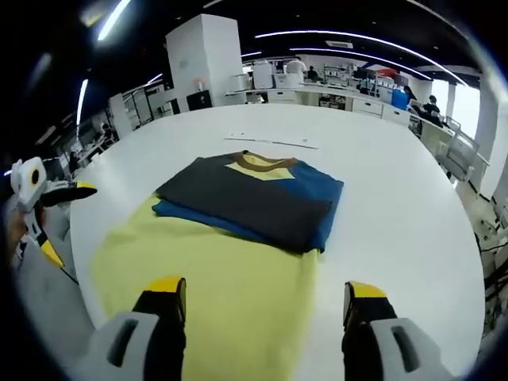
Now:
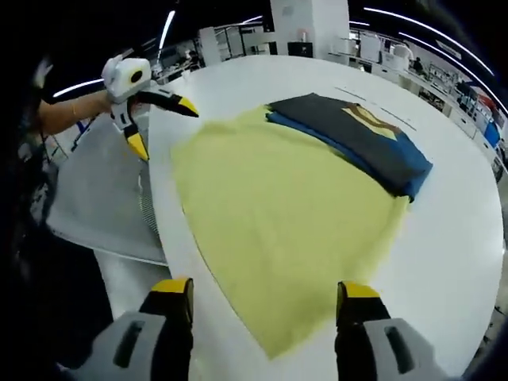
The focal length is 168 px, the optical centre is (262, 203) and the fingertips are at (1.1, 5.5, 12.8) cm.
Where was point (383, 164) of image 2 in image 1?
[277, 225]
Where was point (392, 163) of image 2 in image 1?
[289, 213]
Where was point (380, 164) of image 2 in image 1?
[273, 227]
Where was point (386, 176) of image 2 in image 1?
[284, 239]
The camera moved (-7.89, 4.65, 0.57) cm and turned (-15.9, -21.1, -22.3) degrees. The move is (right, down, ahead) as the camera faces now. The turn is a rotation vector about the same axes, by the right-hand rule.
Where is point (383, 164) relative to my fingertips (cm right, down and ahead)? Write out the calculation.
Match in image 1: (277, 225)
Lens distortion: too large to triangulate
Estimated depth ≈ 19.3 cm
Right of the camera ≈ 17.7 cm
Down from the camera ≈ -5.7 cm
Offset = (right, down, depth) - fingertips = (17.7, -5.7, 19.3) - (1.1, 5.5, 12.8) = (16.6, -11.2, 6.5) cm
Between the fingers? no
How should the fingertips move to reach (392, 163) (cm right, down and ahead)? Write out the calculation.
Match in image 1: (289, 213)
Lens distortion: too large to triangulate
Estimated depth ≈ 19.3 cm
Right of the camera ≈ 19.8 cm
Down from the camera ≈ -6.2 cm
Offset = (right, down, depth) - fingertips = (19.8, -6.2, 19.3) - (1.1, 5.5, 12.8) = (18.7, -11.7, 6.5) cm
Between the fingers? no
